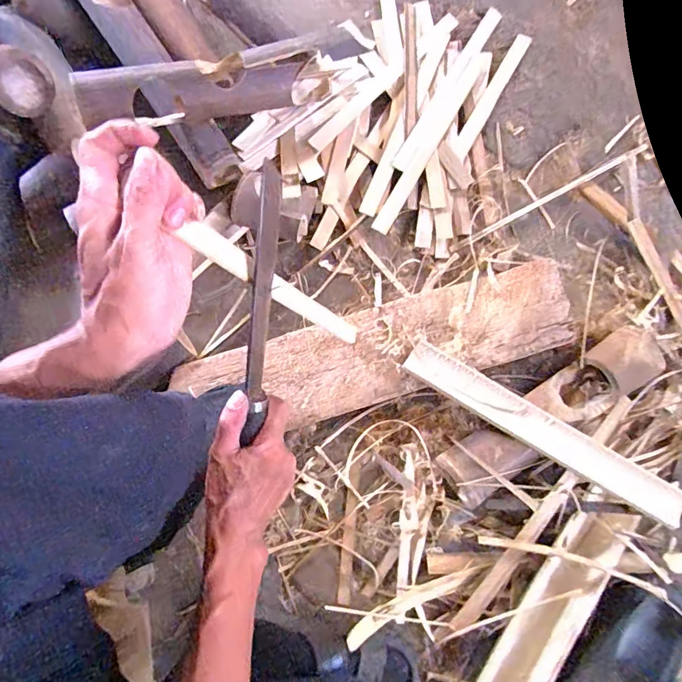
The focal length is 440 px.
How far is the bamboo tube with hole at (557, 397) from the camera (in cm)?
54.8
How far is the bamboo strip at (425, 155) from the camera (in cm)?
65.0
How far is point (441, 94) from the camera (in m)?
0.664
